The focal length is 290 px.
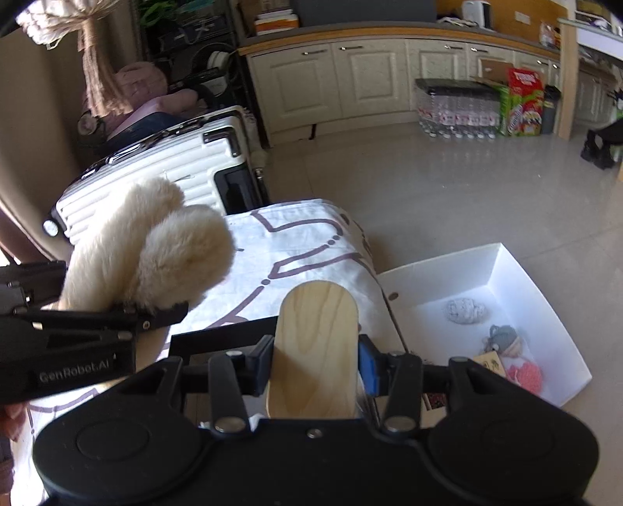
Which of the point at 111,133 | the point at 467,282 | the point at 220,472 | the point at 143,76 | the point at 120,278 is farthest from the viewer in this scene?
the point at 143,76

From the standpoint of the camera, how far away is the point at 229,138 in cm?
46.6

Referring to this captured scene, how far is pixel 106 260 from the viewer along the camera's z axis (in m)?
0.119

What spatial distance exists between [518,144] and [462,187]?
0.616 metres

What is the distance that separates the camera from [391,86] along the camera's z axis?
3.795 feet

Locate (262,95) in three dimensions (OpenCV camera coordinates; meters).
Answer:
(-0.249, -0.788, 1.123)

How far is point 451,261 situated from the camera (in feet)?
1.607

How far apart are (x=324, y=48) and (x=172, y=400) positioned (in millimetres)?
1376

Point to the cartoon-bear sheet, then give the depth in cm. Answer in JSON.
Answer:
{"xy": [311, 242], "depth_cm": 47.2}

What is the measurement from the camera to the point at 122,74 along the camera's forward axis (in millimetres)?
569

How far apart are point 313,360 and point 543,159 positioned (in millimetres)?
1405

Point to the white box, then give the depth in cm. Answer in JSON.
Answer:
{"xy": [518, 273], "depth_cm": 43.2}

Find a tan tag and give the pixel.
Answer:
(487, 360)

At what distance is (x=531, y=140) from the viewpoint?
108.0 cm

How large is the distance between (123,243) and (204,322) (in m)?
0.283

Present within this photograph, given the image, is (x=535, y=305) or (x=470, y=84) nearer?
(x=535, y=305)

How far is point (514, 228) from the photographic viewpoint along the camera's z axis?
26.48 inches

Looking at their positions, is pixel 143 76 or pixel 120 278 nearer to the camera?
pixel 120 278

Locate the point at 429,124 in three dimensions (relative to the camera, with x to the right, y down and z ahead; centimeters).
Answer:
(51.2, -66.2, 113.7)

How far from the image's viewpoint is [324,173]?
1022 millimetres
